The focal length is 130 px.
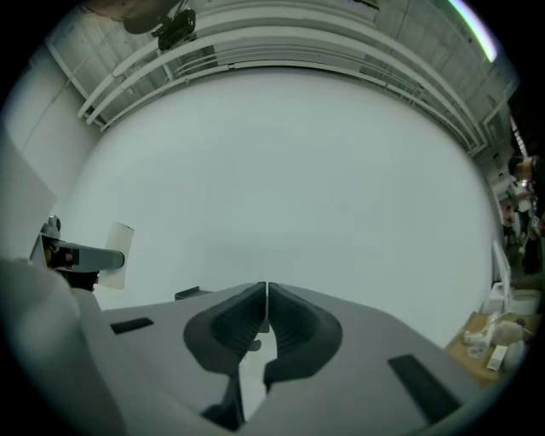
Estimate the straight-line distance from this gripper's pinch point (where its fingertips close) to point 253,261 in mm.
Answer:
173

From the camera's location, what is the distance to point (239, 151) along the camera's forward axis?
362 mm

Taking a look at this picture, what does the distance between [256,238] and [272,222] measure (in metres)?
0.05

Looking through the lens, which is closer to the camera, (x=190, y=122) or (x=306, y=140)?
(x=306, y=140)

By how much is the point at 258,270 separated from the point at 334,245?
0.589 ft

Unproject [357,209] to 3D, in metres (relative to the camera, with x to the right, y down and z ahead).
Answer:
(0.222, -0.027, 0.299)

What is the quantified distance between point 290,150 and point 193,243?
0.37 metres

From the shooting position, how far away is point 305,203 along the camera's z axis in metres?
0.31

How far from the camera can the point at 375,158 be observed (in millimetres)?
350

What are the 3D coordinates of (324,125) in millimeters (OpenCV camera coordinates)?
(194, -351, 399)

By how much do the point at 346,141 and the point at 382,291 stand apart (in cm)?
47.1

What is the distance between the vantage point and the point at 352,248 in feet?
0.89

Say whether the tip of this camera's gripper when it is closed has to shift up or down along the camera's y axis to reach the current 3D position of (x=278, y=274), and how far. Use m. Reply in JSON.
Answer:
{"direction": "down", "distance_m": 0.065}

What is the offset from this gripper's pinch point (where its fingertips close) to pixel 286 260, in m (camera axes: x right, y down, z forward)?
(0.038, 0.036, 0.164)

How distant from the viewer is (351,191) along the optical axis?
31.4 cm

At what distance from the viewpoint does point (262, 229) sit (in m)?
0.29

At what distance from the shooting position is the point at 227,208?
30.8cm

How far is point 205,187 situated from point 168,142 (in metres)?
0.36

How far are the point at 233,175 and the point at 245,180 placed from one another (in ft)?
0.13

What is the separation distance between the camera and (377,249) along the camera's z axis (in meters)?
0.27

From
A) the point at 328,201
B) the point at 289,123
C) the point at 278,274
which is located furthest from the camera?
the point at 289,123

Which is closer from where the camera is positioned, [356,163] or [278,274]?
[278,274]

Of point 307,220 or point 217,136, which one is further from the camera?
point 217,136

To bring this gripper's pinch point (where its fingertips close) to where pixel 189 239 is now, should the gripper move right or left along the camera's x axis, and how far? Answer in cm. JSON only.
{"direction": "left", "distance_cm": 19.9}

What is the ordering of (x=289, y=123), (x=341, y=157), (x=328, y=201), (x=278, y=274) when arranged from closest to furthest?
(x=278, y=274), (x=328, y=201), (x=341, y=157), (x=289, y=123)

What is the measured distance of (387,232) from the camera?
0.28 metres

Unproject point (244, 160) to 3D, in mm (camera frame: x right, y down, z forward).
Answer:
(-79, -170, 349)
